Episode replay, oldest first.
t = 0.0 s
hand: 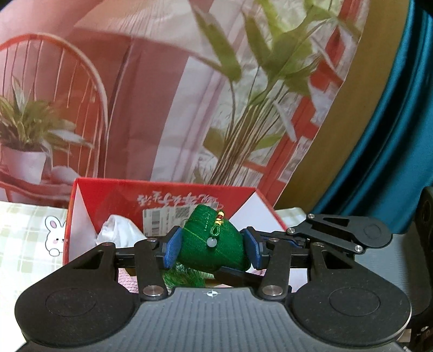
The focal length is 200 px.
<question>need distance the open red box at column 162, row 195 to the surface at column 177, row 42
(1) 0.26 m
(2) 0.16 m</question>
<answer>(1)</answer>
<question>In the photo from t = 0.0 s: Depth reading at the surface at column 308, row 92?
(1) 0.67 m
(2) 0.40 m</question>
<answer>(2)</answer>
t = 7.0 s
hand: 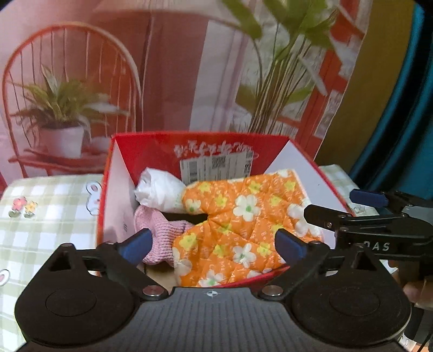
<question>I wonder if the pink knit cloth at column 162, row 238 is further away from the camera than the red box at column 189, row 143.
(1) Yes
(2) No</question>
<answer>(2)</answer>
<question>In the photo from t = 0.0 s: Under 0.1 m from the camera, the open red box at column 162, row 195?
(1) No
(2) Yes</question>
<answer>(1)</answer>
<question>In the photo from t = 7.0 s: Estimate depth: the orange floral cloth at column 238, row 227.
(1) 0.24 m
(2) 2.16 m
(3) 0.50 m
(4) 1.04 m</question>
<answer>(1)</answer>
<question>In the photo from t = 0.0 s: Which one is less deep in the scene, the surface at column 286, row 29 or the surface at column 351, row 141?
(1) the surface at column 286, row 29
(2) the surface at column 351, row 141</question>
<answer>(1)</answer>
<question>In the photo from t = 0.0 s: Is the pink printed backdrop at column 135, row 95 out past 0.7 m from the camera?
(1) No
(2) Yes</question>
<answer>(1)</answer>
